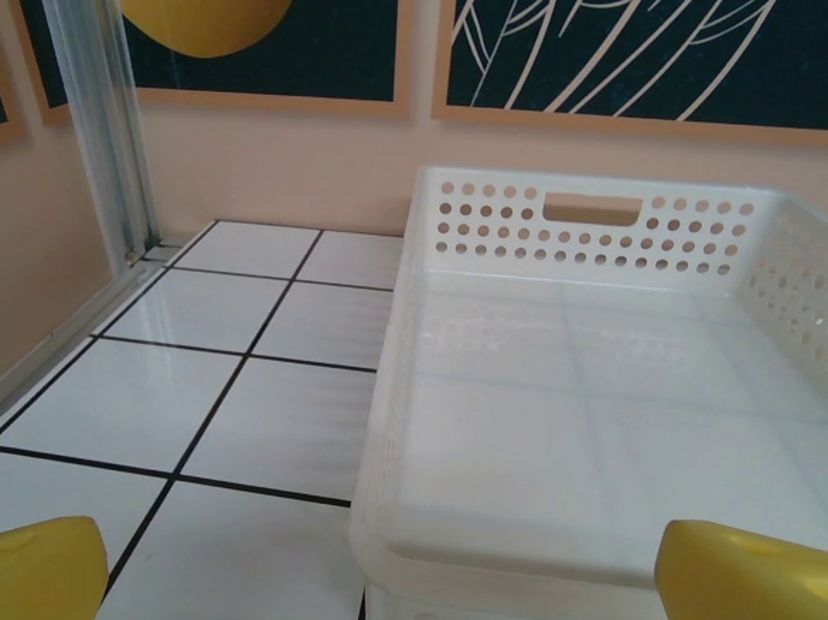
Input: Given the gripper's current pointing direction, how far ahead of the fingertips is the white basket at [593, 382]?
A. 8 in B. 17 in
Output: A
Input: How far does the white basket at [593, 382] sit to either side of the jaws?
A. left 5 in B. right 5 in
Output: B
